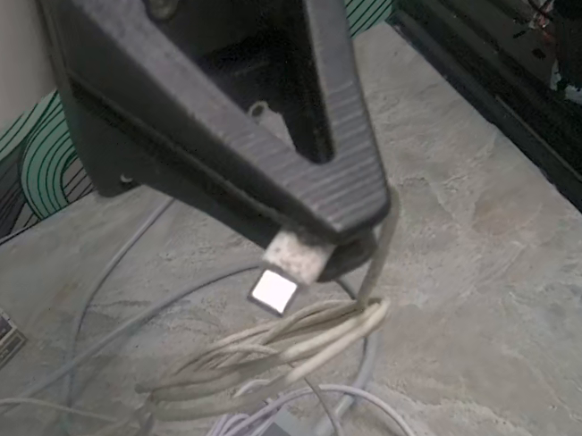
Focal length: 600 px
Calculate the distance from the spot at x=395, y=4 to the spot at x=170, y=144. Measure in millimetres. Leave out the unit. 611
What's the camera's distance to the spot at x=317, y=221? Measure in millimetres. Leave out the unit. 121
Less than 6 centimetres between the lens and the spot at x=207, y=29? No
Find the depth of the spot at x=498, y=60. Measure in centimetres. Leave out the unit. 52.8
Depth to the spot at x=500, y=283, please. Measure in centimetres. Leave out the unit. 39.1
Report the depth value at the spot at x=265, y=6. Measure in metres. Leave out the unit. 0.152
